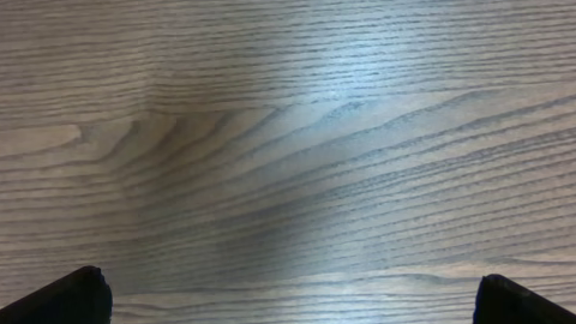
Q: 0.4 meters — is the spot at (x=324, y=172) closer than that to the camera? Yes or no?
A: Yes
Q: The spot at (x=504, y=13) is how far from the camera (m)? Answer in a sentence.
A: From the viewpoint of this photo, the spot at (x=504, y=13) is 0.251 meters away.
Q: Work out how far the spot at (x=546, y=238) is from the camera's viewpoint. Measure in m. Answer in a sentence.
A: The z-distance from the camera to the spot at (x=546, y=238) is 0.275 meters.
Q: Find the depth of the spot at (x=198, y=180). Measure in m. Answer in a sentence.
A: The camera is separated from the spot at (x=198, y=180) by 0.266 meters.
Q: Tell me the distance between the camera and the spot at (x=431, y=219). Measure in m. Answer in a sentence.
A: In camera coordinates, the spot at (x=431, y=219) has a depth of 0.272 meters.
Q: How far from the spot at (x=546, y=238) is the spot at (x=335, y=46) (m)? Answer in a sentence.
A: The real-world distance between the spot at (x=335, y=46) and the spot at (x=546, y=238) is approximately 0.202 meters.
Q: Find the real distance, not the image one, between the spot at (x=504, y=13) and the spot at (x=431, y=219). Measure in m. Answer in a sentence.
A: A string stretched from the spot at (x=504, y=13) to the spot at (x=431, y=219) would measure 0.145 meters.
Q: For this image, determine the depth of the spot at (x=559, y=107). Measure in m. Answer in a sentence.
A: The distance between the lens and the spot at (x=559, y=107) is 0.261 meters.
